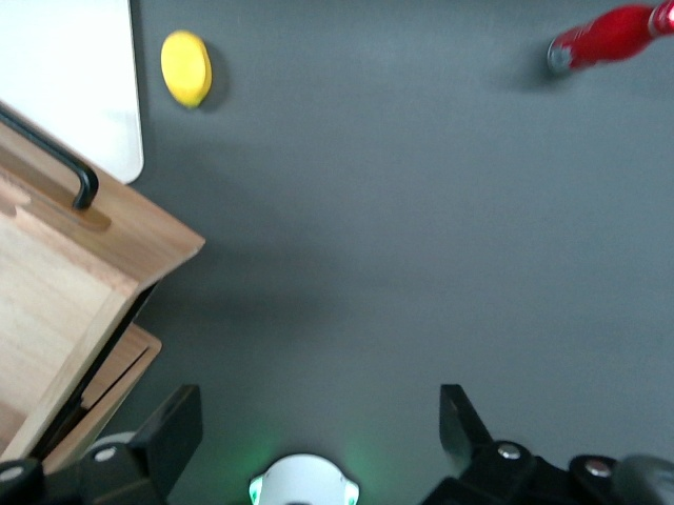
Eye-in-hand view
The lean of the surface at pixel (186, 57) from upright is 85 degrees.
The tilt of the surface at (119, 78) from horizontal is 1 degree.
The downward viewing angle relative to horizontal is 73 degrees.
